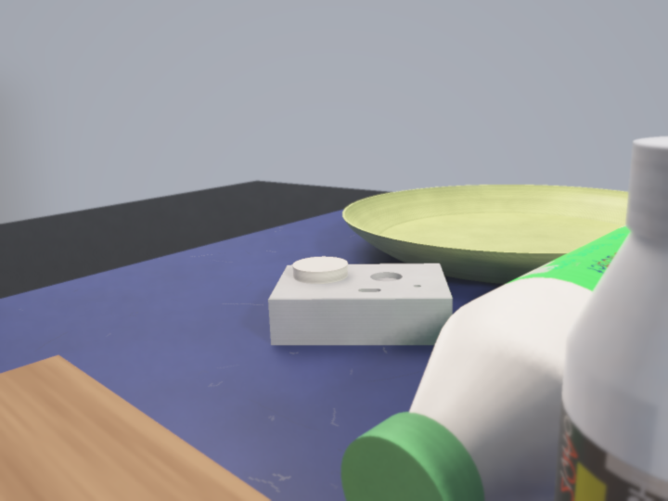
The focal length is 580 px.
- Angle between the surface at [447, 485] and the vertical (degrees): 36
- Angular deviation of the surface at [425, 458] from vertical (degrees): 60
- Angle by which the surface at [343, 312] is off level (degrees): 90
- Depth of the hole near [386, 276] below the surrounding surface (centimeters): 0.3
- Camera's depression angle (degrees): 14
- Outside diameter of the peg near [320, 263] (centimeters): 3.0
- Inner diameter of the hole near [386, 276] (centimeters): 1.7
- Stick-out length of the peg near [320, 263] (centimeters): 0.7
